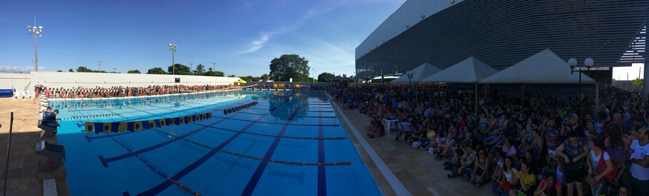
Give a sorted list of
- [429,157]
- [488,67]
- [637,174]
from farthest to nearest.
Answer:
[488,67], [429,157], [637,174]

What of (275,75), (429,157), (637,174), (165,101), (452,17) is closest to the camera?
(637,174)

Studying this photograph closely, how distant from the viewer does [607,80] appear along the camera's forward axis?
10.8 meters

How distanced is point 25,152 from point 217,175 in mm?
4093

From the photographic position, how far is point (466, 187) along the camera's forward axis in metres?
3.55

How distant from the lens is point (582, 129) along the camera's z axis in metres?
3.63

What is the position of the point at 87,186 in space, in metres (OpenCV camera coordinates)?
(-4.32, 1.60, 4.24)

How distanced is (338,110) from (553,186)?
35.4 ft

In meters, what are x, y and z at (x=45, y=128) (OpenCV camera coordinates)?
(-7.36, 0.81, 6.15)

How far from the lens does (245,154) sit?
616cm

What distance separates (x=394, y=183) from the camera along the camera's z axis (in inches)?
149

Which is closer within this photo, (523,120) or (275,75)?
(523,120)

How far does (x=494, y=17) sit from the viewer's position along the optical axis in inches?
466

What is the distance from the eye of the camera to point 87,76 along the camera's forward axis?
844 inches

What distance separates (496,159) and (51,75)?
29989 millimetres

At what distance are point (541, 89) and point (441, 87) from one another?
294 inches

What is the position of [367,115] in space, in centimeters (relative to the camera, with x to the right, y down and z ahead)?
(202, 82, 1095)

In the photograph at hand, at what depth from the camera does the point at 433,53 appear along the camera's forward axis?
53.5ft

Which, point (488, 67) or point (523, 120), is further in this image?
point (488, 67)

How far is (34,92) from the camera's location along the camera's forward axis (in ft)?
60.7

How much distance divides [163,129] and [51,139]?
9.42ft

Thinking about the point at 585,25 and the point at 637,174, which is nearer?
the point at 637,174

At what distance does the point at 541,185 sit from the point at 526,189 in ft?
0.61
